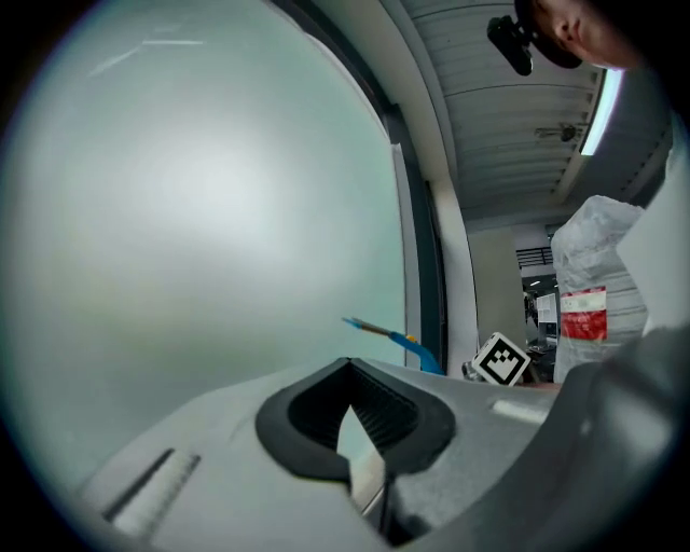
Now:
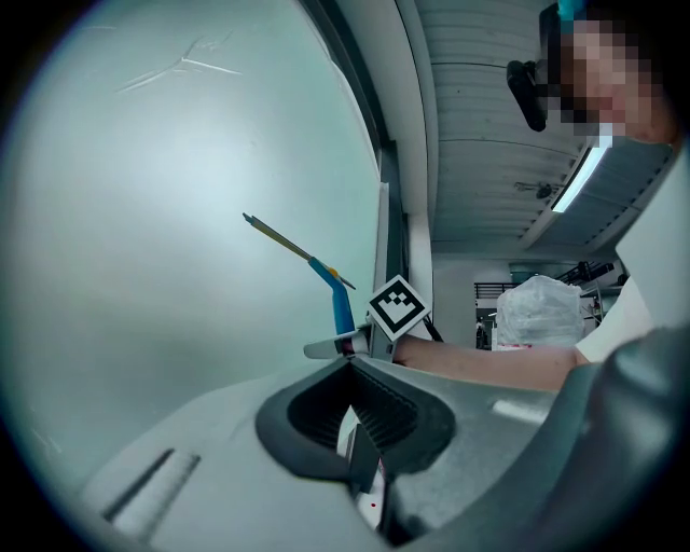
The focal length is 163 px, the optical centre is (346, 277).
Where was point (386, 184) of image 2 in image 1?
[397, 145]
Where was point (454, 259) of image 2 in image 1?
[488, 226]
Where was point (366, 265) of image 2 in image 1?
[390, 230]
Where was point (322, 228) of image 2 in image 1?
[325, 177]
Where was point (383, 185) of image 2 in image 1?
[394, 147]
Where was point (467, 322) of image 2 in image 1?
[513, 291]
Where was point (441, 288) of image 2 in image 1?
[480, 255]
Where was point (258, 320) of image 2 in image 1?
[241, 276]
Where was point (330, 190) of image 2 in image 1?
[328, 141]
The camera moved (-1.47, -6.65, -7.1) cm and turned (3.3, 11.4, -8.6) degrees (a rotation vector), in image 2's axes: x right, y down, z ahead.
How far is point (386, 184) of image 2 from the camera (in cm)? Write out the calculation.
In image 1: (397, 145)
Lens distortion: too large to triangulate
Depth by eye ≈ 90.5 cm
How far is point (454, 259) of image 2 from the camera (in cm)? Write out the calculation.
In image 1: (488, 226)
Lens distortion: too large to triangulate
Depth by eye ≈ 264.6 cm
